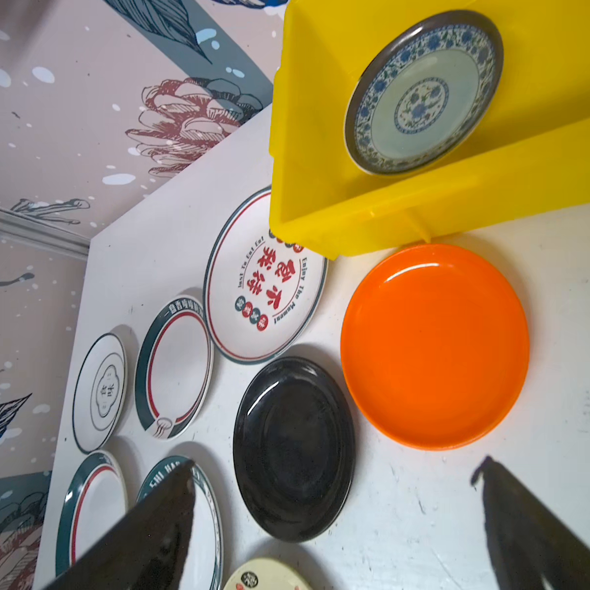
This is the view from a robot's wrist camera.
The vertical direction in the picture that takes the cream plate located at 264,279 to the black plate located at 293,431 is down.
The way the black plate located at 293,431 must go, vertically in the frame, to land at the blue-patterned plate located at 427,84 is up.
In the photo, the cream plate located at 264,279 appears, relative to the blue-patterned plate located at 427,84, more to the left.
